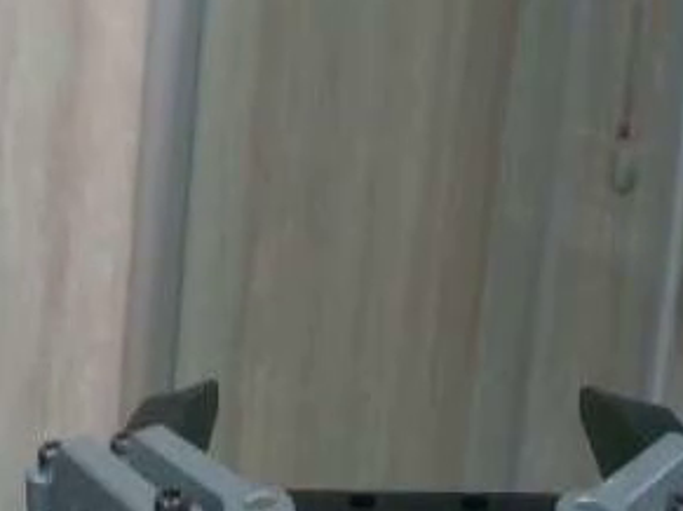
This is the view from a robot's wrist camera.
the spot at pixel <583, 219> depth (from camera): 51 cm
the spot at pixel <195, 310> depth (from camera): 70 cm
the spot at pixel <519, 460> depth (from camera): 54 cm
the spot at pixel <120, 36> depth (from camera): 65 cm
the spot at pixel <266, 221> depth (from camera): 66 cm
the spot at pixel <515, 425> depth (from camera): 54 cm
